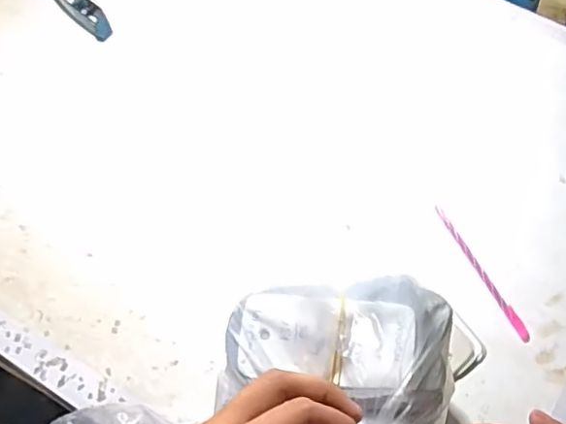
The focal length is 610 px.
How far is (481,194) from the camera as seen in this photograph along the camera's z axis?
2.294 feet

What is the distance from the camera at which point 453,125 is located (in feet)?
2.524

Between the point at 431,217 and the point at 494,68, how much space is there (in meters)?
0.247

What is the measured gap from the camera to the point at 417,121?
2.551ft

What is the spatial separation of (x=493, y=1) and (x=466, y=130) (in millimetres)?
219

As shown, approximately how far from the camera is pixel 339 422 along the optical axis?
0.307m

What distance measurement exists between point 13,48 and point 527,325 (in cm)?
73.0

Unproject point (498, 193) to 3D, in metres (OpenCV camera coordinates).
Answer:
(0.250, -0.018, 0.696)

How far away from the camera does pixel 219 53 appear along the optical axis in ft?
2.808

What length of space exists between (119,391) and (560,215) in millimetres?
520

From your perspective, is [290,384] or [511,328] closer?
[290,384]

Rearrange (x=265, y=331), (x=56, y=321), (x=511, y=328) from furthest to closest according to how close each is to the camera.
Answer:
(x=56, y=321) > (x=511, y=328) > (x=265, y=331)

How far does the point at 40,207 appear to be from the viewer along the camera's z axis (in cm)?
75.9

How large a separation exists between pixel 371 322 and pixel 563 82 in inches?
22.52

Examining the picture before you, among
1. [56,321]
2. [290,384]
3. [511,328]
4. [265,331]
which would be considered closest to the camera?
[290,384]

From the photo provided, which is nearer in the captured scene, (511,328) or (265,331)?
(265,331)

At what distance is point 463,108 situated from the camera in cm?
78.3

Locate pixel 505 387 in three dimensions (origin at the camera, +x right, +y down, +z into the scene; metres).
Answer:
(0.230, 0.182, 0.593)

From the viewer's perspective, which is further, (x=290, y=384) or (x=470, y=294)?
(x=470, y=294)

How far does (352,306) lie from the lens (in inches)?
14.14

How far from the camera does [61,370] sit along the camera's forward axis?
657 millimetres

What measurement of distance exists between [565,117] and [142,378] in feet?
1.921

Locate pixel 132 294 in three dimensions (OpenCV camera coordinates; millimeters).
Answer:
(-165, 96, 691)
